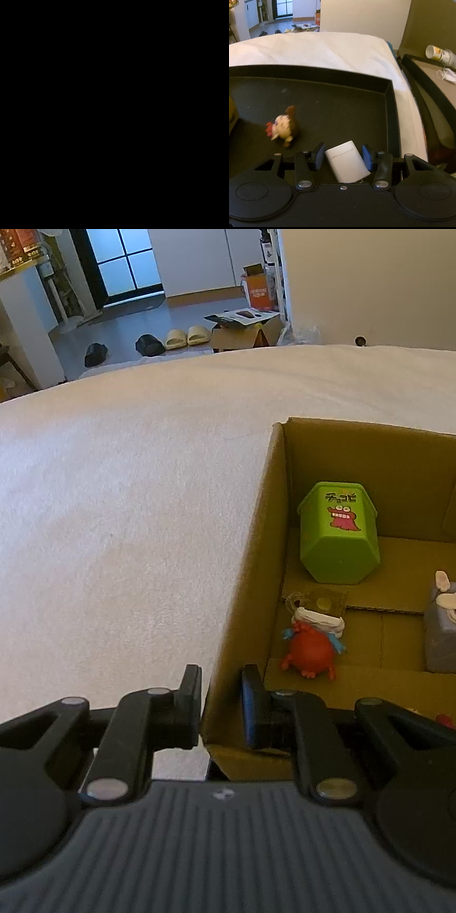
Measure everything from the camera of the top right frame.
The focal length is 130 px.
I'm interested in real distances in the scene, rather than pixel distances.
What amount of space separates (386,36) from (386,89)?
50.98 inches

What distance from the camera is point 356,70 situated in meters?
0.257

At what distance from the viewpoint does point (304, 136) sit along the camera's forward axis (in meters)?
0.167

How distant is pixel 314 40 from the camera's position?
0.351 m

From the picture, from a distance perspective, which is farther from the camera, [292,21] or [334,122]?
[292,21]

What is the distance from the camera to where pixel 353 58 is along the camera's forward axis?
0.946 feet

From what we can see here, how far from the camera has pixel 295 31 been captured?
113.9 cm

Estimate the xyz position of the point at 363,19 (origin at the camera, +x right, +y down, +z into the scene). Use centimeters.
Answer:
(20.3, -93.9, 105.2)

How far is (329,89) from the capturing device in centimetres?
22.3

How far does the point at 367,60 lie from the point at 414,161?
10.27 inches

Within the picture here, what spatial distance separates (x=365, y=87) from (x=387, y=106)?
0.170 ft

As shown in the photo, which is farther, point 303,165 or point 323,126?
point 323,126

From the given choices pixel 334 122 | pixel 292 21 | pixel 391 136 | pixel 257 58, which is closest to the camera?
pixel 391 136

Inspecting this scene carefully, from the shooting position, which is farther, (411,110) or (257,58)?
(257,58)

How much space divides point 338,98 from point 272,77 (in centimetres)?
14.9

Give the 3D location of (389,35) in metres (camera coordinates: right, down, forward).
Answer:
(0.499, -0.841, 1.156)

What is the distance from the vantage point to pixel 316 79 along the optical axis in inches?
9.04

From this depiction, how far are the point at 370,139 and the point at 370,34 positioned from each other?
1354 mm

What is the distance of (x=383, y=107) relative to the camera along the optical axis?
0.208 meters

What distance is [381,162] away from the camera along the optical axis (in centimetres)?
7.7

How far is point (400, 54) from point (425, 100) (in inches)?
10.42

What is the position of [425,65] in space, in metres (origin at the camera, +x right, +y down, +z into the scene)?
(0.287, -0.167, 0.365)

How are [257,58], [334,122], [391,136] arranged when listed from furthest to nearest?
[257,58], [334,122], [391,136]
